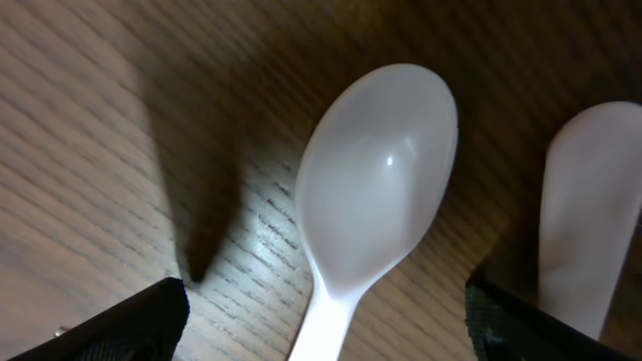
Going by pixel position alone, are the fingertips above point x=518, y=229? No.
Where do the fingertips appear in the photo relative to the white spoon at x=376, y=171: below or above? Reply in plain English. In the photo, the fingertips are below the white spoon at x=376, y=171.
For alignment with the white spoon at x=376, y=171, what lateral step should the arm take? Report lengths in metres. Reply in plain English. Laterally, the white spoon at x=376, y=171 lies away from the gripper tips by 0.013 m right.
